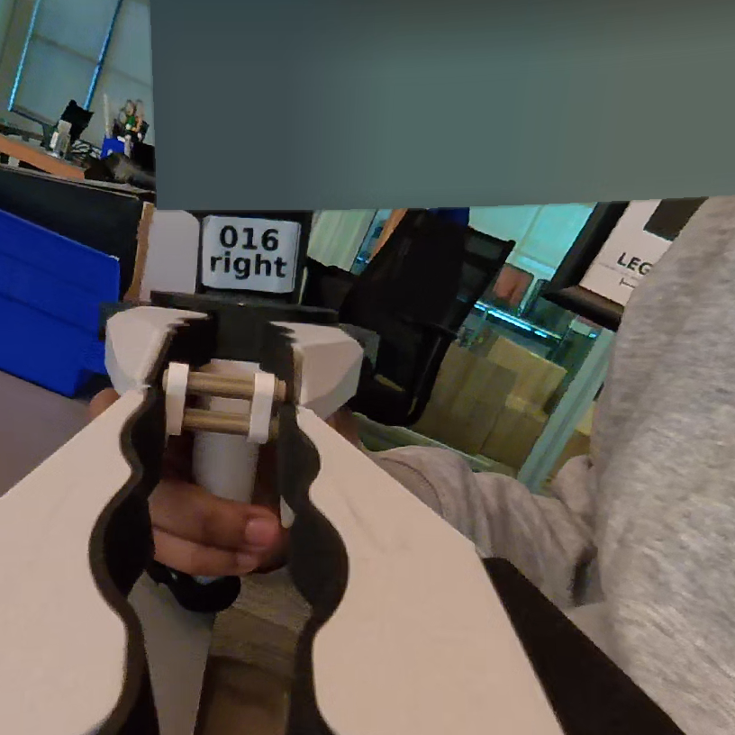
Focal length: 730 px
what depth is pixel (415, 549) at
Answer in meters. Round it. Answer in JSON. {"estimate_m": 0.09}
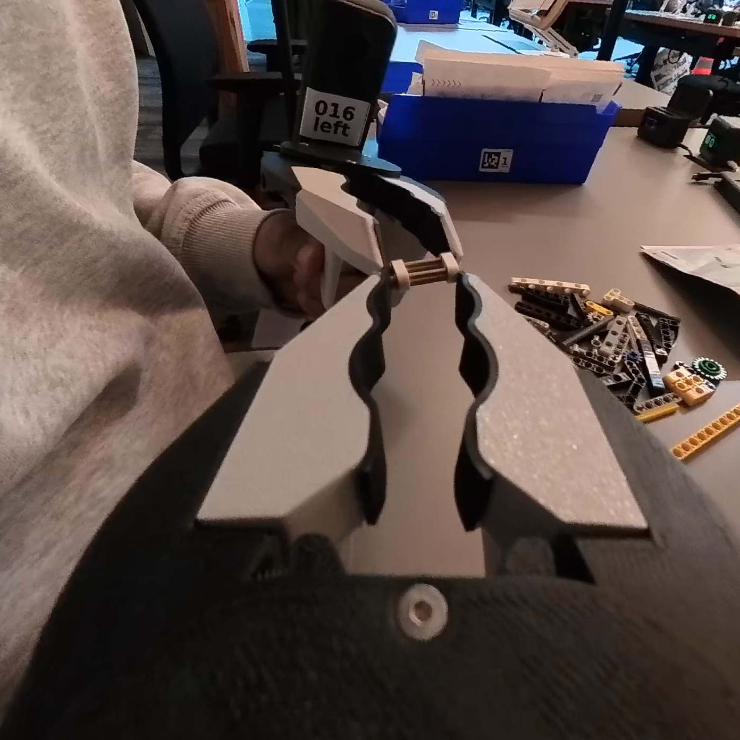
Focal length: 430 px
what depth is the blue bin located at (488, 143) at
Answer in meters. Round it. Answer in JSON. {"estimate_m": 0.49}
